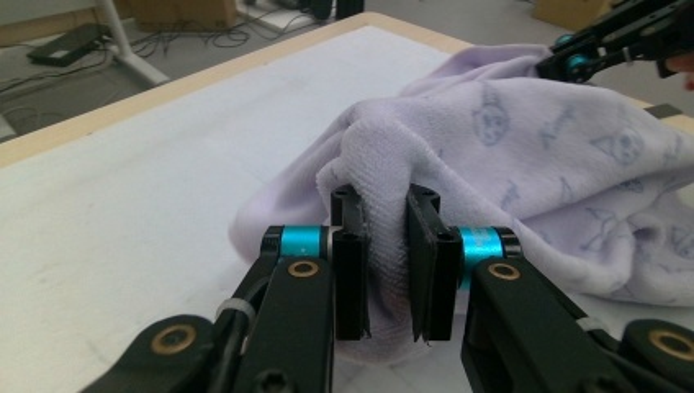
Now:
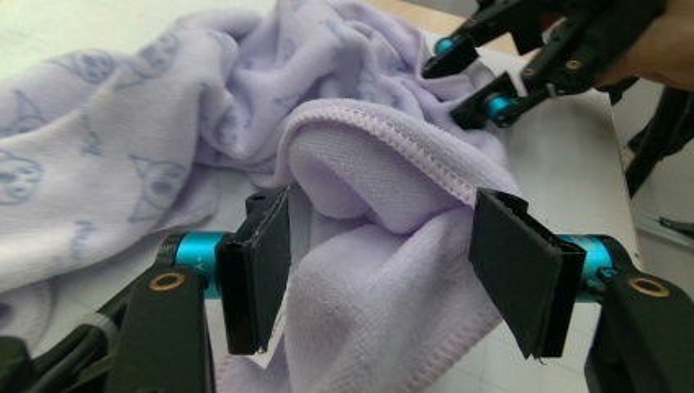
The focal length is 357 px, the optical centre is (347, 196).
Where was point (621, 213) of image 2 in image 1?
out of view
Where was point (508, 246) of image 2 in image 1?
on the gripper
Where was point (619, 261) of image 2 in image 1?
on the gripper
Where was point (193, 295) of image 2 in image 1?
on the gripper
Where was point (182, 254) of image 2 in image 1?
on the gripper
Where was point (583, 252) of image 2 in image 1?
on the gripper
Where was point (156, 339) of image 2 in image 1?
on the gripper
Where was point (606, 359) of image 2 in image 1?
on the gripper
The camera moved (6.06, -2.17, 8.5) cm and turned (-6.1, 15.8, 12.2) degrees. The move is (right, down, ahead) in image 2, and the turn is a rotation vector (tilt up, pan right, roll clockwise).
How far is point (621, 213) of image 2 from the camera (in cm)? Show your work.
In image 1: out of view, so can't triangulate
Estimated depth ≈ 21.3 cm
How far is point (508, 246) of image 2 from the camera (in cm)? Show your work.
In image 1: it moves with the camera, so can't triangulate
Estimated depth ≈ 8.2 cm
